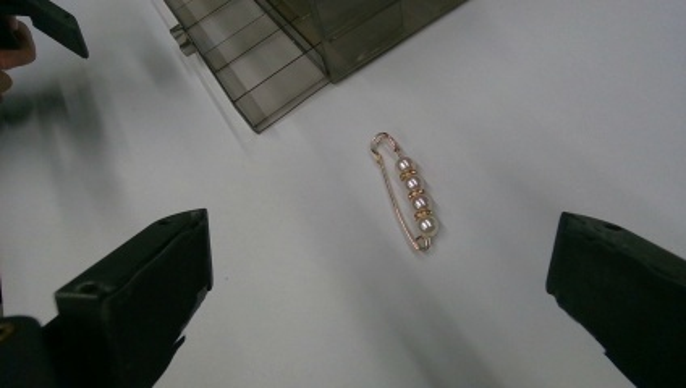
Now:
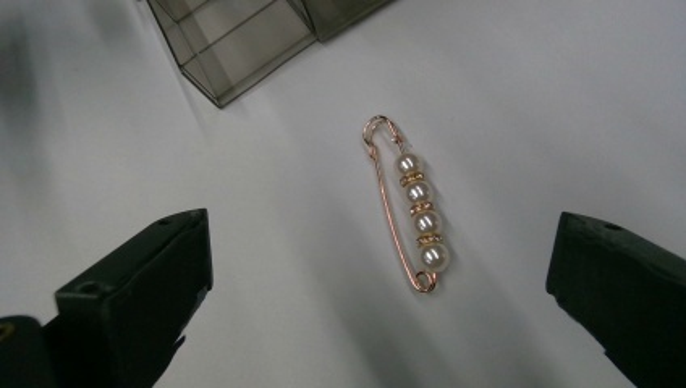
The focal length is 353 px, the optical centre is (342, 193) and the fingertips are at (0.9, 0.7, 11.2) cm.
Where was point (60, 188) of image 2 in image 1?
[129, 198]
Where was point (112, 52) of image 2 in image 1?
[164, 94]
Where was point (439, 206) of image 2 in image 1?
[429, 193]
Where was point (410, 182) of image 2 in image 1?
[407, 176]
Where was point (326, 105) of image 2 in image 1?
[340, 128]
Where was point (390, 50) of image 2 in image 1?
[386, 87]
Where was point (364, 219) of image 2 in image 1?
[375, 205]
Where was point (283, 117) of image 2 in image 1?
[308, 138]
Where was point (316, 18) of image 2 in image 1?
[331, 66]
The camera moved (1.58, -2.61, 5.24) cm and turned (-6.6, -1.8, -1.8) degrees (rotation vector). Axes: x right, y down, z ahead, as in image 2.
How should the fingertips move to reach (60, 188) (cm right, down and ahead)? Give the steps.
Same point in image 1: (129, 198)
Lens distortion: small
Without the rotation = (129, 198) rotated by (6.6, 1.8, 1.8) degrees = (143, 151)
Disparity in x = 143 - 60 = 83 px
Pixels from centre = 143 - 342 = -199 px
Depth = (focal length * move right - pixels from centre * move ahead) / disparity = (353 * 1.58 - (-199) * 5.24) / 83 = (557.74 - (-1042.76)) / 83 = 1600.5 / 83 = 19.3 cm
Right of the camera ≈ -15.6 cm
Down from the camera ≈ -0.3 cm
Offset = (right, down, depth) - fingertips = (-15.6, -0.3, 19.3) - (0.9, 0.7, 11.2) = (-16.5, -1.0, 8.1) cm
Would closing now pinch that exact spot? no
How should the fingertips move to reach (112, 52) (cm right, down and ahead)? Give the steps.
Same point in image 1: (164, 94)
Lens distortion: small
Without the rotation = (164, 94) rotated by (6.6, 1.8, 1.8) degrees = (175, 45)
Disparity in x = 175 - 112 = 63 px
Pixels from centre = 175 - 342 = -167 px
Depth = (focal length * move right - pixels from centre * move ahead) / disparity = (353 * 1.58 - (-167) * 5.24) / 63 = (557.74 - (-875.08)) / 63 = 1432.82 / 63 = 22.7 cm
Right of the camera ≈ -15.0 cm
Down from the camera ≈ -9.2 cm
Offset = (right, down, depth) - fingertips = (-15.0, -9.2, 22.7) - (0.9, 0.7, 11.2) = (-15.9, -9.9, 11.5) cm
Would closing now pinch that exact spot? no
